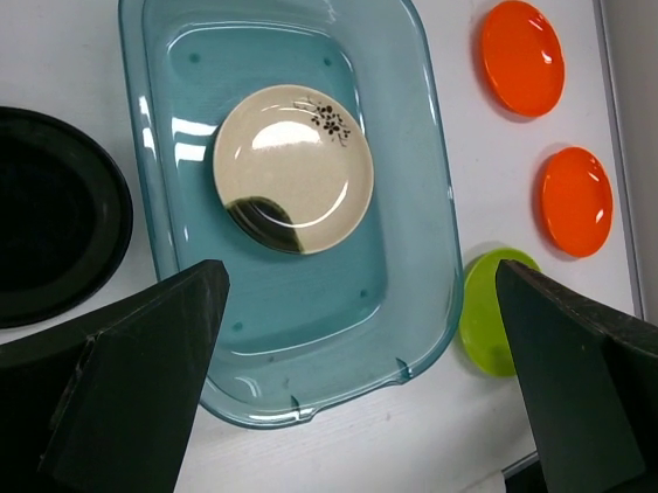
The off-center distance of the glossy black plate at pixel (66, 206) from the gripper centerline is 8.5 inches to the left.
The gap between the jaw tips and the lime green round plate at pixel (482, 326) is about 16.2 inches.
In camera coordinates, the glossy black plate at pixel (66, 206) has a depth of 12.8 inches.
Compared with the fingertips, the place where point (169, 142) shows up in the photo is higher.
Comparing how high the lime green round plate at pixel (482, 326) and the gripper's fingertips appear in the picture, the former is lower.
